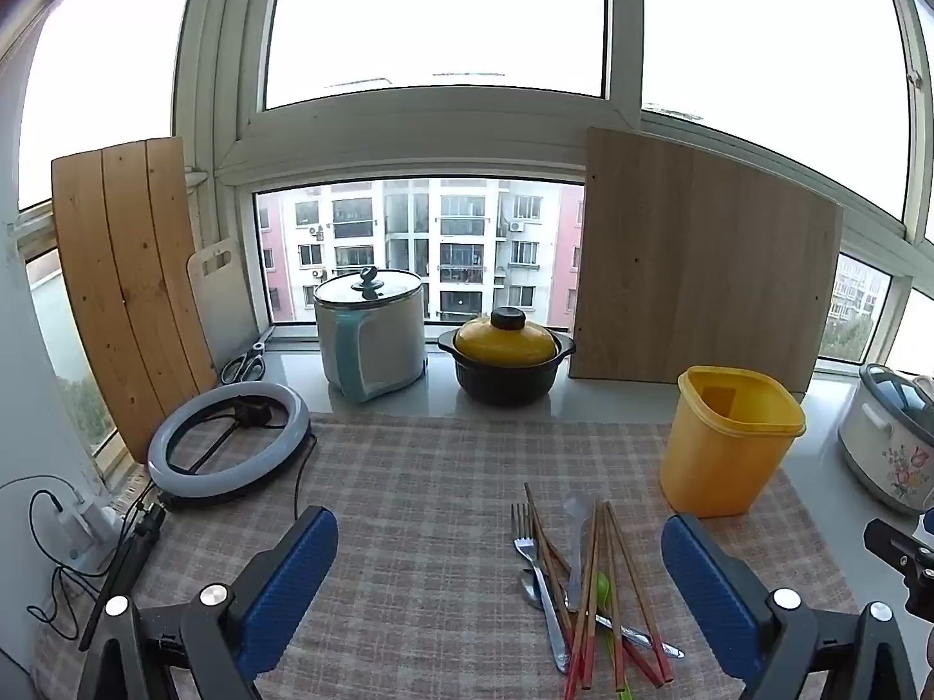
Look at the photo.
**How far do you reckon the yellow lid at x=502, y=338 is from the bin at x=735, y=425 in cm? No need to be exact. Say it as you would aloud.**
thirty-three centimetres

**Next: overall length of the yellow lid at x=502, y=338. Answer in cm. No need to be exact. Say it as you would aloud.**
fourteen centimetres

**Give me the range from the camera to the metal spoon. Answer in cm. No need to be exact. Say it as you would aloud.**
twenty-seven centimetres

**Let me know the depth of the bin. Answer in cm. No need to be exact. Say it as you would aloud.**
thirty-one centimetres

